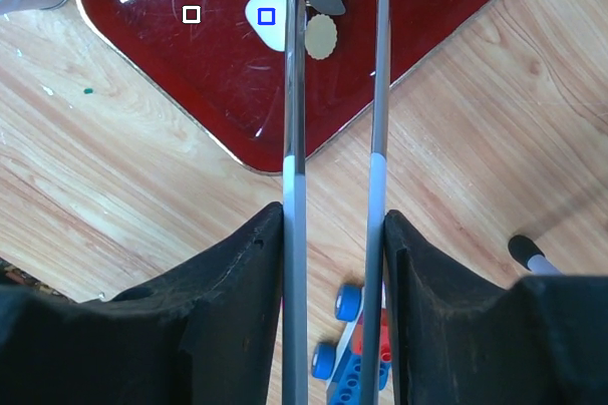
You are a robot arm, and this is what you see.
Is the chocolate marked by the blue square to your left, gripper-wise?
Yes
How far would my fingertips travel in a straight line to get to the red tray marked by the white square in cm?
17.7
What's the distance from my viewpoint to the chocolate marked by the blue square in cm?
24.2
